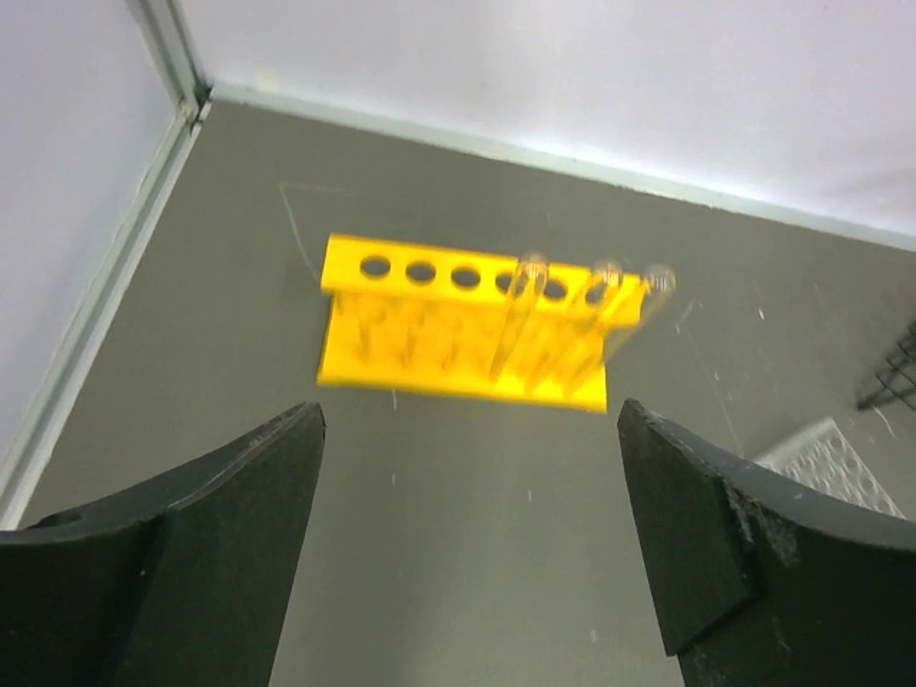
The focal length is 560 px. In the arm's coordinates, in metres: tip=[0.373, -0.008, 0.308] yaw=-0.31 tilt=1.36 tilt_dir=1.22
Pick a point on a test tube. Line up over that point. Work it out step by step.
Test tube: at (530, 279)
Where the gripper would land: (407, 554)
Error right in the image ~ 0.073 m
Error up in the image ~ 0.172 m
Image right, in the arm's axes = (cos(yaw), sin(yaw)) = (cos(-0.31), sin(-0.31)) = (0.952, -0.305)
Image up, in the arm's axes = (-sin(yaw), cos(yaw)) = (0.305, 0.952)
Move = error right * image right + error up * image up = 0.073 * (0.952, -0.305) + 0.172 * (0.305, 0.952) = (0.122, 0.141) m
Target = tip + move = (0.373, -0.008) + (0.122, 0.141) = (0.495, 0.133) m
Distance to move = sqrt(0.122**2 + 0.141**2) = 0.186 m
Lined up before moving (within 0.02 m)? 0.186 >= 0.02, so no
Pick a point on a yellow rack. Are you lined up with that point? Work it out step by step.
Yellow rack: at (421, 314)
Where the gripper would land: (407, 554)
Error right in the image ~ 0.000 m
Error up in the image ~ 0.172 m
Image right, in the arm's axes = (cos(yaw), sin(yaw)) = (cos(-0.31), sin(-0.31)) = (0.952, -0.305)
Image up, in the arm's axes = (-sin(yaw), cos(yaw)) = (0.305, 0.952)
Move = error right * image right + error up * image up = 0.000 * (0.952, -0.305) + 0.172 * (0.305, 0.952) = (0.052, 0.164) m
Target = tip + move = (0.373, -0.008) + (0.052, 0.164) = (0.425, 0.156) m
Distance to move = sqrt(0.052**2 + 0.164**2) = 0.172 m
Lined up (within 0.02 m)? 0.172 >= 0.02, so no
